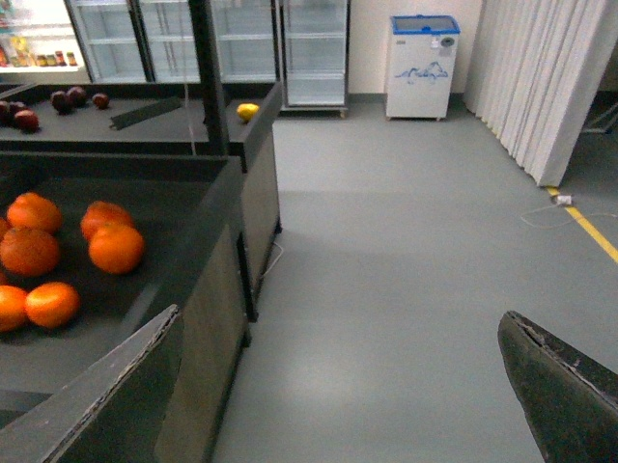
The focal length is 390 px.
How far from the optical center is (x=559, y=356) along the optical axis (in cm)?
8.0

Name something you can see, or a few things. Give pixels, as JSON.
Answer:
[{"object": "small yellow fruit", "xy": [249, 111]}]

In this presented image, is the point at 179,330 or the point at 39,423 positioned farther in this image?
the point at 179,330

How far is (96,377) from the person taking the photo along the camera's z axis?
0.237ft

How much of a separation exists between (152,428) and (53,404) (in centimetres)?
2.4

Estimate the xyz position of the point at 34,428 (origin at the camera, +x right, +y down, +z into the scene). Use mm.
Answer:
(-44, 31, 61)

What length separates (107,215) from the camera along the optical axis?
31.77 inches

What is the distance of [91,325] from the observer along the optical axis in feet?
2.172

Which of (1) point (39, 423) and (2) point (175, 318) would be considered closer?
(1) point (39, 423)

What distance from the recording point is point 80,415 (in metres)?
0.063

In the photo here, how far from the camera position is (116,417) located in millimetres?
71

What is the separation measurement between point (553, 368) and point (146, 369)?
0.280 feet

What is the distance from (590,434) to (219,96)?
1.027 metres

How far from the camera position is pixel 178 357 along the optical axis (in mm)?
96

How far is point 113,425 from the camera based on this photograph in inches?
2.76

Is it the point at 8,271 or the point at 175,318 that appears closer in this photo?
the point at 175,318

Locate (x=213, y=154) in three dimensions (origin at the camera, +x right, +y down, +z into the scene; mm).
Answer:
(-256, -220, 1034)

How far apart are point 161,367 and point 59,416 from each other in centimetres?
2.4
